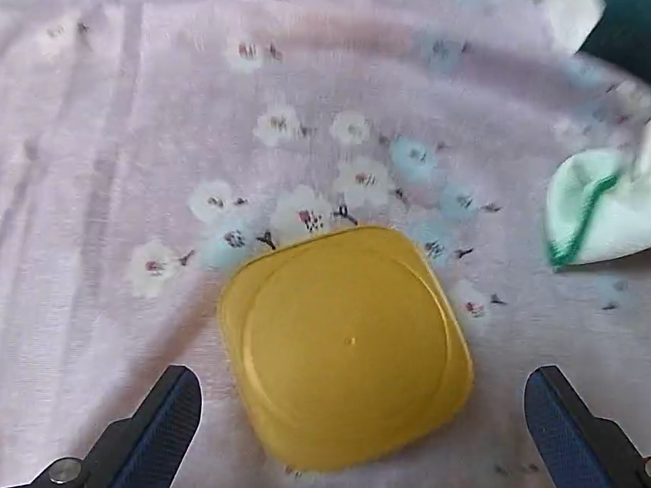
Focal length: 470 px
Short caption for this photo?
Yellow plastic item on floral fabric

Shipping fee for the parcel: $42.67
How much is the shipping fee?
$42.67

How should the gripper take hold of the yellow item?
Gently, by its opposite edges

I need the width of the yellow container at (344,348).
6.6 centimetres

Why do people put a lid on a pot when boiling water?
A lid traps heat, so the water boils faster.

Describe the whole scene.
A yellow, rounded-square plastic item lies on pale purple fabric printed with small white and blue flowers. Two dark gripper fingers reach in from the bottom corners. At the right is part of a white cloth with a green edge.

